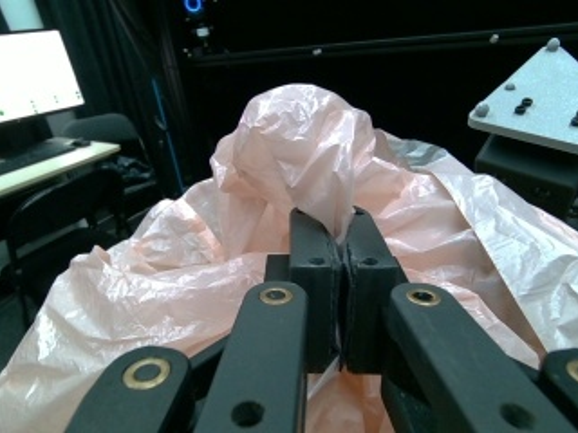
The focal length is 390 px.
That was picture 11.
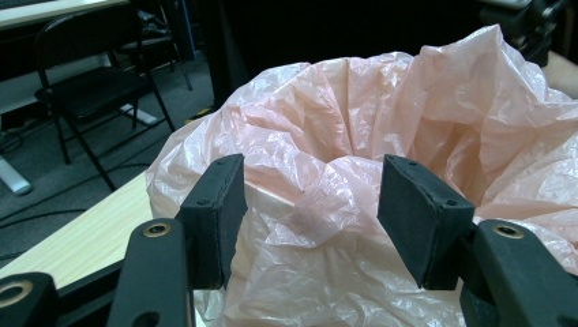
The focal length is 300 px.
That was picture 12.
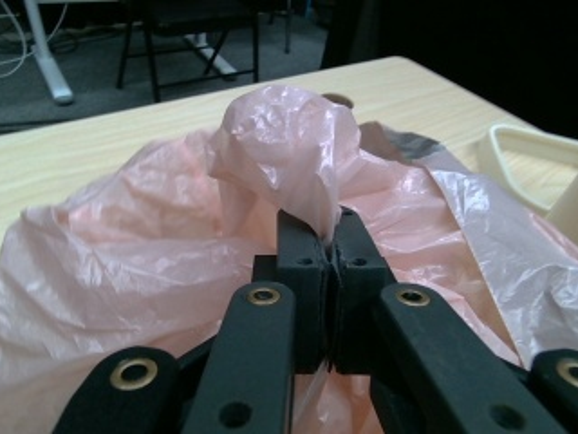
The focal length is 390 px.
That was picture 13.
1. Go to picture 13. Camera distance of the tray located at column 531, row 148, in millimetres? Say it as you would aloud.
five hundred twenty-two millimetres
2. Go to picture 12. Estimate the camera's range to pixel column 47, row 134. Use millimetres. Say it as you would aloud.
one thousand eight hundred thirty-one millimetres
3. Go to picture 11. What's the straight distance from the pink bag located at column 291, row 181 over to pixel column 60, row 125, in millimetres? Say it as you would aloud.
two thousand five hundred eighty millimetres
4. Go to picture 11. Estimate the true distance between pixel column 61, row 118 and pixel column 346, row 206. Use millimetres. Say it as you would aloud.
two thousand six hundred sixteen millimetres
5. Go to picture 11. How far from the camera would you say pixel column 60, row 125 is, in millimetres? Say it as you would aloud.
two thousand two hundred sixty-four millimetres
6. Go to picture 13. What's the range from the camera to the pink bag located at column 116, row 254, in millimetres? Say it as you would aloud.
one hundred twenty-three millimetres
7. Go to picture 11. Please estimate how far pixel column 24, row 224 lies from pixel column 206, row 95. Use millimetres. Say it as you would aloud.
eight hundred forty-eight millimetres
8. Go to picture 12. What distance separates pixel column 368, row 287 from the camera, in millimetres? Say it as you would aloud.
one hundred thirteen millimetres
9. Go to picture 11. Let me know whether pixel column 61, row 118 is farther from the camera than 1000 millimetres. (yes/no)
yes
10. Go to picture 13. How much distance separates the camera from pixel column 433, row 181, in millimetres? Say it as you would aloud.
one hundred forty-nine millimetres
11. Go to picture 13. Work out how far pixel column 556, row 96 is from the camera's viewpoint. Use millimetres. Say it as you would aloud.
one thousand one hundred ninety millimetres
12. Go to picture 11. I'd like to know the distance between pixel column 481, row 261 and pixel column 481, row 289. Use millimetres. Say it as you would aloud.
ten millimetres
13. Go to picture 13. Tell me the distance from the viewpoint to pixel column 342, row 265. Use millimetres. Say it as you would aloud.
eighty-three millimetres
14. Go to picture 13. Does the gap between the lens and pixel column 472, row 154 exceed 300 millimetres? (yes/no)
yes
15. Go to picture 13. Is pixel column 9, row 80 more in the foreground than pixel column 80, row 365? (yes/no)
no
